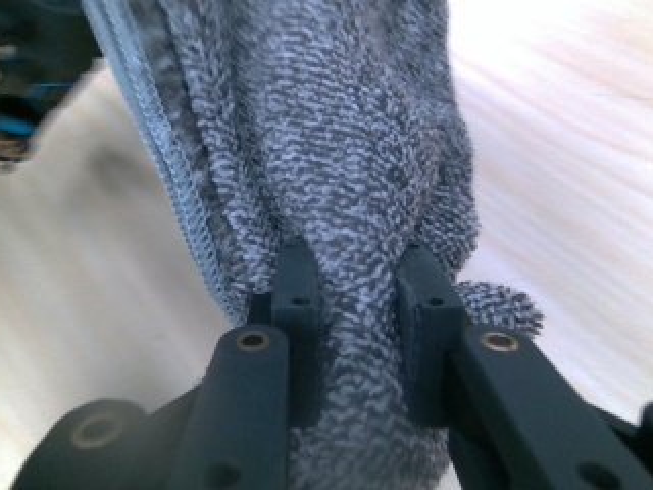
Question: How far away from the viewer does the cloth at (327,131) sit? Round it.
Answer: Roughly 4 inches from the viewpoint.

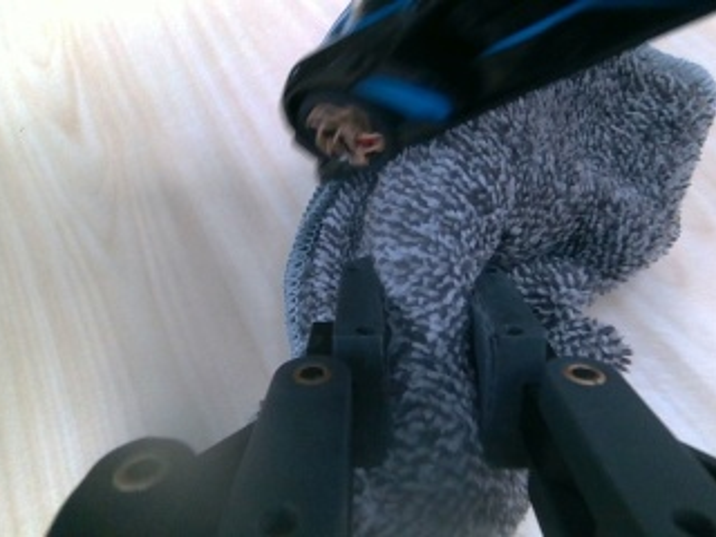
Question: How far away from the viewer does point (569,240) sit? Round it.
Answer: Roughly 4 inches from the viewpoint.

